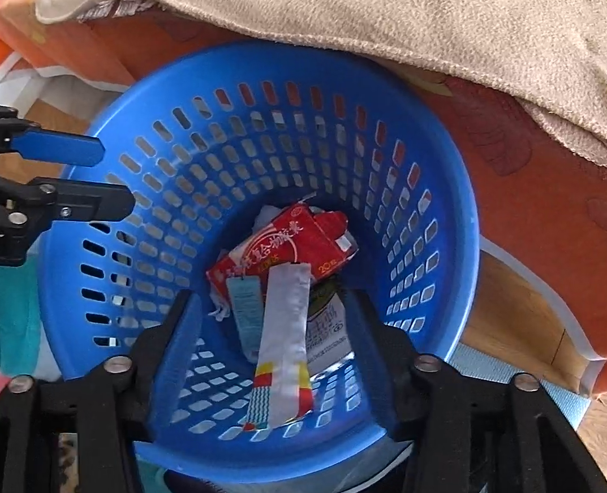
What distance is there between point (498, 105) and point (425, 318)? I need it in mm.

About 102 millimetres apart.

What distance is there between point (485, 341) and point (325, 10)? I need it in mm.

About 365 millimetres apart.

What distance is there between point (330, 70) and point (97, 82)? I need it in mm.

About 365 millimetres apart.

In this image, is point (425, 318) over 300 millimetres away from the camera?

no

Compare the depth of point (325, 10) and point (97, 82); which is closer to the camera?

Point (325, 10) is closer to the camera.

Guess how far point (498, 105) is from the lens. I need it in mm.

Around 114 millimetres.

